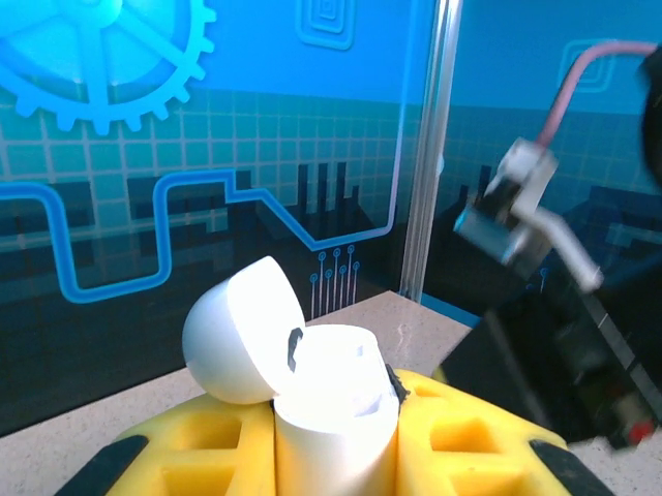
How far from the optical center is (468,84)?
765mm

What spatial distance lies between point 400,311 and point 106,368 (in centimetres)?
53.2

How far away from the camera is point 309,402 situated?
68 millimetres

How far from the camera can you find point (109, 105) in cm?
45.8

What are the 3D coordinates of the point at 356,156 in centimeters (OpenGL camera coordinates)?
(4.6, 16.6, -73.6)

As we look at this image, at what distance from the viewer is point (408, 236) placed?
0.90m

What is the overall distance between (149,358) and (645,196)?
0.76m

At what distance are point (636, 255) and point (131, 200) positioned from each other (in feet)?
2.40

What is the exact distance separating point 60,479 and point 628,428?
515 mm

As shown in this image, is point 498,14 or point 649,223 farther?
point 498,14

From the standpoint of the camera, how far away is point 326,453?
0.06m

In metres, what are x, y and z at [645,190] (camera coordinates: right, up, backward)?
(0.466, 0.084, -0.589)

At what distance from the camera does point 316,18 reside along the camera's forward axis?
23.74 inches

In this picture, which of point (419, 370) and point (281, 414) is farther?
point (419, 370)

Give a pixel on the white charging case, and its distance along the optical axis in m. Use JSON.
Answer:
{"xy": [333, 398], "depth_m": 0.070}

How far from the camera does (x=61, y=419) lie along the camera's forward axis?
49.9 centimetres

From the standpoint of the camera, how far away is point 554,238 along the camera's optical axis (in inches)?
7.45

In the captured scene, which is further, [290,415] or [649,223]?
[649,223]
